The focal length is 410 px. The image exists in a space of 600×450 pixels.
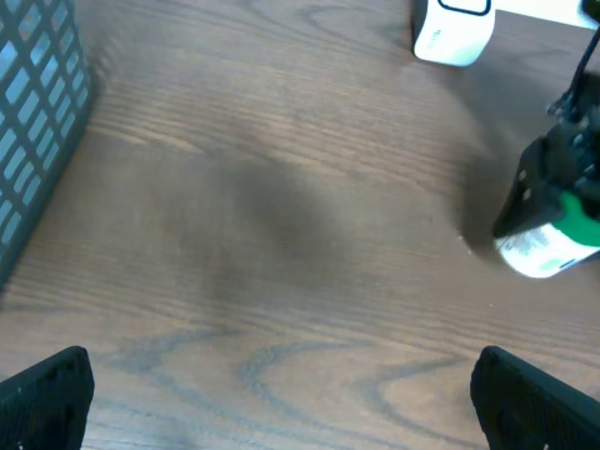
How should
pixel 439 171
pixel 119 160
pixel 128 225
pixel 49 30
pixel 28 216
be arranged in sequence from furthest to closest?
pixel 439 171 > pixel 119 160 > pixel 128 225 > pixel 28 216 > pixel 49 30

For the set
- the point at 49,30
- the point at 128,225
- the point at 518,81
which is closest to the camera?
the point at 49,30

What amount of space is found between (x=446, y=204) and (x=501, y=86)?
218mm

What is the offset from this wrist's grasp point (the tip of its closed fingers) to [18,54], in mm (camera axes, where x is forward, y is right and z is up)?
(162, -181, 147)

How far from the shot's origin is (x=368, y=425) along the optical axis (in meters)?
0.356

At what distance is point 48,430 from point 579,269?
0.530 meters

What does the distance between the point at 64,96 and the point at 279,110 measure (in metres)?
0.226

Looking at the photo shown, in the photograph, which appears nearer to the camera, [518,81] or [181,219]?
[181,219]

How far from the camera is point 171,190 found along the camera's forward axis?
16.06 inches

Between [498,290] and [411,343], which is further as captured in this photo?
[498,290]

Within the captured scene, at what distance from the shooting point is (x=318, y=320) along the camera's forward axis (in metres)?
0.384

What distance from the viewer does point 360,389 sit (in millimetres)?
367

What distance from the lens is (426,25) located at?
50.8 centimetres

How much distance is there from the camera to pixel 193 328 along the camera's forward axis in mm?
359

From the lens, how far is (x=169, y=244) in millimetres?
385

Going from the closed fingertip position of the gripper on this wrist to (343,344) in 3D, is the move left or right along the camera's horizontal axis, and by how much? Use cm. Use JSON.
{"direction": "right", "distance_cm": 4.5}

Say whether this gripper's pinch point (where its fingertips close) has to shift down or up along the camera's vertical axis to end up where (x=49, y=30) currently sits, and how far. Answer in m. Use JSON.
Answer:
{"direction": "up", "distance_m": 0.177}

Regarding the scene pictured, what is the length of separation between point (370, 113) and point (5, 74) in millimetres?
372

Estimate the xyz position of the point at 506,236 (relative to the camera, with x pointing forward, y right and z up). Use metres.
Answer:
(0.359, 0.178, -0.010)

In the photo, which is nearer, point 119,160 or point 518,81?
point 119,160

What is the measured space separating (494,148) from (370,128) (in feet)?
0.523

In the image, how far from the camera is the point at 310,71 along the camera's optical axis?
0.508 meters

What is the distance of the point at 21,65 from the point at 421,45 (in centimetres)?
45.4

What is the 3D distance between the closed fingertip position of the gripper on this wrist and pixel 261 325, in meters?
0.285

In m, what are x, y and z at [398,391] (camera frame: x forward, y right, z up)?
(0.373, 0.089, -0.152)

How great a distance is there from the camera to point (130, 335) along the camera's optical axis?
34.6 cm

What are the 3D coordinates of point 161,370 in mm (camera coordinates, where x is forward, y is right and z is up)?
(340, -118, -124)
